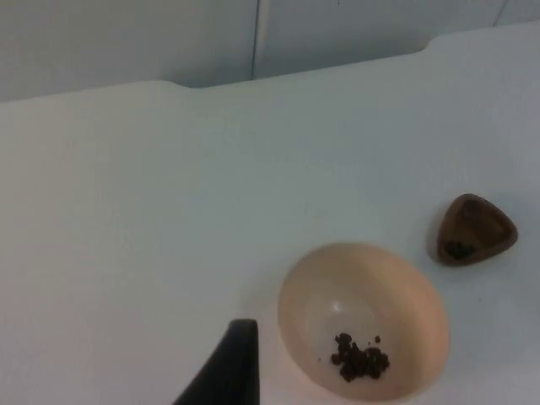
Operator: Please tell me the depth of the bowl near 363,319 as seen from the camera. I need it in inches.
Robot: 19.5in.
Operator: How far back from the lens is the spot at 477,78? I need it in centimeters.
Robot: 74.0cm.
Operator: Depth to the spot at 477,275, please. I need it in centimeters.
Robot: 54.4cm.
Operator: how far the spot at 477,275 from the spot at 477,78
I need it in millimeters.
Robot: 330mm.
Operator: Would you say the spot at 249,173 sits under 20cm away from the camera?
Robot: Nope.
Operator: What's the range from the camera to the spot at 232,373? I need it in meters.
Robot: 0.091m.
